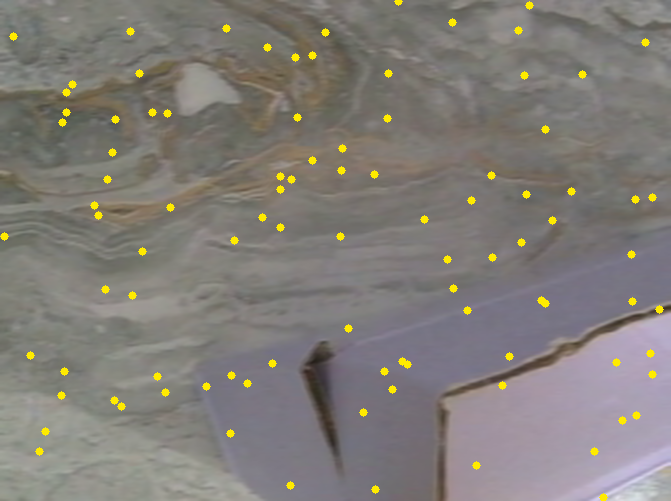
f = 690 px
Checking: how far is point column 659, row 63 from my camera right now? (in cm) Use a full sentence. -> Along the camera's viewing axis, point column 659, row 63 is 31.7 centimeters out.
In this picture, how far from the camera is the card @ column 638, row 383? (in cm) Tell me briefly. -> The card @ column 638, row 383 sits 11.1 centimeters from the camera.
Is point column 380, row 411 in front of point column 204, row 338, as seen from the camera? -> yes
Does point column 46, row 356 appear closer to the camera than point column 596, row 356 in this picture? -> no
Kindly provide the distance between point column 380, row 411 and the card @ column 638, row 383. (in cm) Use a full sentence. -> In the real scene, point column 380, row 411 and the card @ column 638, row 383 are separated by 4.8 centimeters, point to point.
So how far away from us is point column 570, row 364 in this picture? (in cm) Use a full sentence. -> By my estimate, point column 570, row 364 is 10.2 centimeters from the camera.
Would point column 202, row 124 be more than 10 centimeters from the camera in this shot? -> yes
